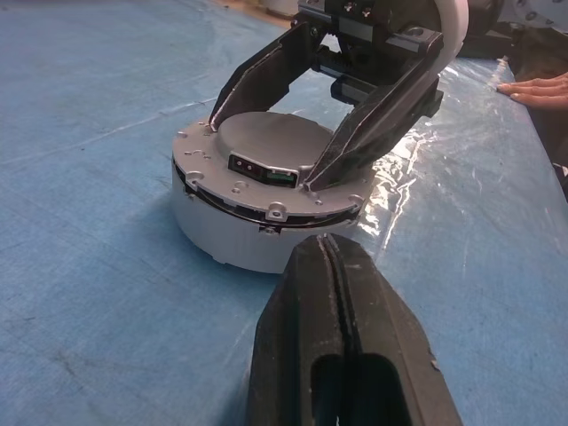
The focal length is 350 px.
Prompt: Say the depth of the surface at 61,105. Give it in mm.
Response: 230 millimeters

Prompt: Depth check: is the surface at 255,228 in front of the surface at 490,73 from the camera's point of view? Yes or no?
Response: Yes

Prompt: In terms of distance to the camera, which is greater: the surface at 187,49 or the motor housing at 258,200?
Response: The surface at 187,49

Prompt: Could you check if the surface at 213,323 is closer to the camera than 300 millimeters? Yes or no?
Response: Yes

